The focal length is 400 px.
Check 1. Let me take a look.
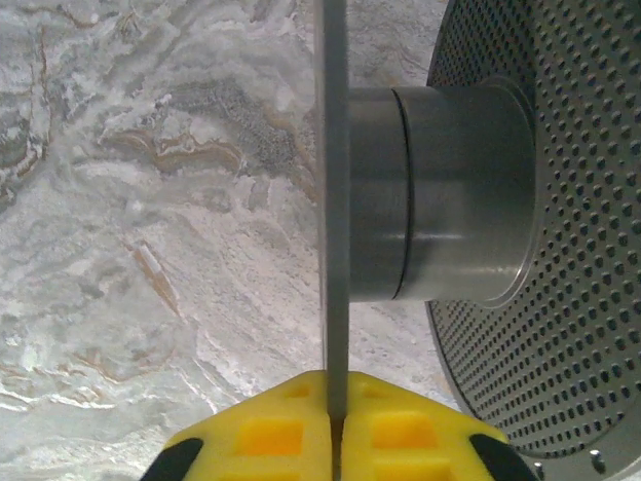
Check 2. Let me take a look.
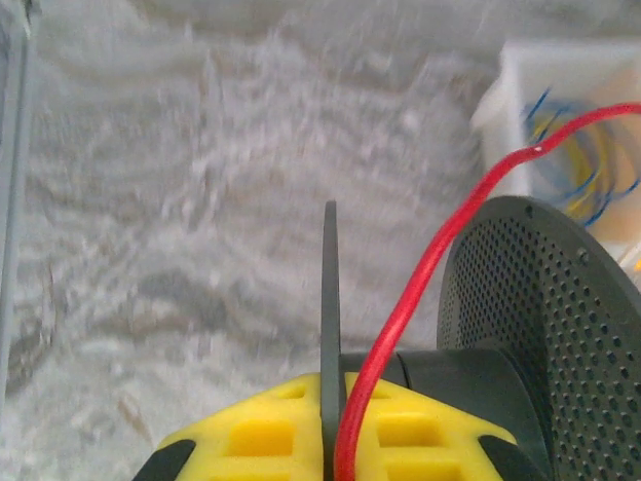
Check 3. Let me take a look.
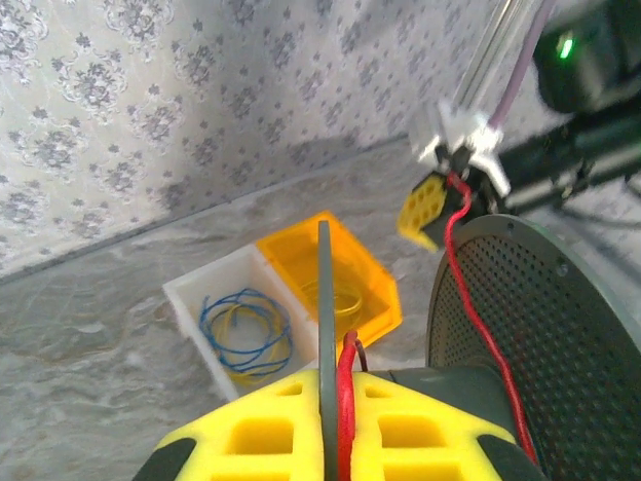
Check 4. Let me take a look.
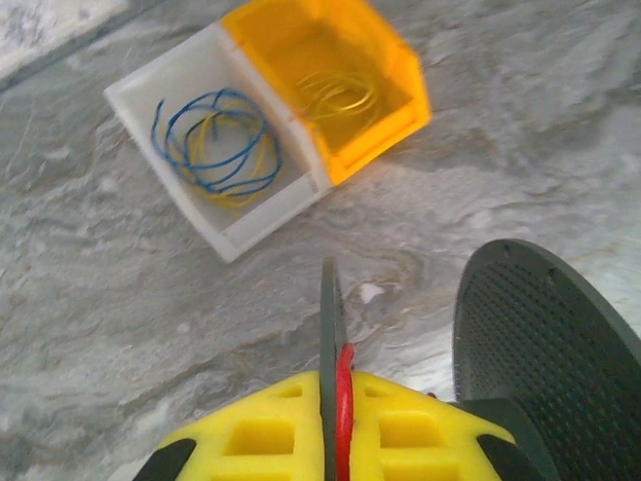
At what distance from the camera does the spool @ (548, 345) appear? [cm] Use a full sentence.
The range from the camera to the spool @ (548, 345) is 12.0 cm.
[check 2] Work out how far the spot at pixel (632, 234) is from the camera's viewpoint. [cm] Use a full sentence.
The z-distance from the camera to the spot at pixel (632, 234) is 32.8 cm.
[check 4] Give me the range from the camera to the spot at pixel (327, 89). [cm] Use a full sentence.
In camera coordinates, the spot at pixel (327, 89) has a depth of 42.3 cm.
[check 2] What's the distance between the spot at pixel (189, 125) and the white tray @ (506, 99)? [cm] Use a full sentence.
The vector from the spot at pixel (189, 125) to the white tray @ (506, 99) has a length of 28.2 cm.
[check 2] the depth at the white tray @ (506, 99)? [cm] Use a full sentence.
By my estimate, the white tray @ (506, 99) is 31.6 cm from the camera.
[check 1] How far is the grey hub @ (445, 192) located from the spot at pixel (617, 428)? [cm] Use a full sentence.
The distance from the grey hub @ (445, 192) to the spot at pixel (617, 428) is 8.4 cm.
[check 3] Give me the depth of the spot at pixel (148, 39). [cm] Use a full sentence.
The picture puts the spot at pixel (148, 39) at a depth of 41.9 cm.
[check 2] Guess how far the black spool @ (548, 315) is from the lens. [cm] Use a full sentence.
The z-distance from the camera to the black spool @ (548, 315) is 11.4 cm.
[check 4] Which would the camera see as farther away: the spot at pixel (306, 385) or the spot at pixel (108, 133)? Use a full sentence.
Given the spot at pixel (306, 385) and the spot at pixel (108, 133), the farther one from the lens is the spot at pixel (108, 133).
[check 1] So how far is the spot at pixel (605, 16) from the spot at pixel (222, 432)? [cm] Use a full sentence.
Measured in 3D, the distance from the spot at pixel (605, 16) to the spot at pixel (222, 432) is 13.4 cm.
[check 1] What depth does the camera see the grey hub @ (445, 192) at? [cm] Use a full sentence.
The distance between the lens and the grey hub @ (445, 192) is 14.2 cm.
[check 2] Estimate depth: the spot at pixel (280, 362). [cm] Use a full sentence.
The z-distance from the camera to the spot at pixel (280, 362) is 35.9 cm.
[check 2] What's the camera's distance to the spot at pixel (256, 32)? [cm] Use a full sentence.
Along the camera's viewing axis, the spot at pixel (256, 32) is 40.1 cm out.
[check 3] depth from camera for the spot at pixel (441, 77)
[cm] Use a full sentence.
From the lens, the spot at pixel (441, 77) is about 79.9 cm away.
